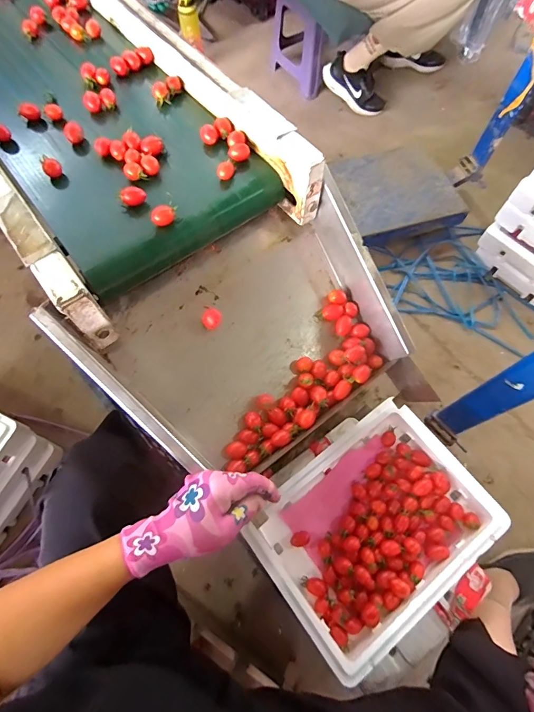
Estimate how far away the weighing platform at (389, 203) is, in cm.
112.2
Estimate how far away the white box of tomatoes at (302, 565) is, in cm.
60.6
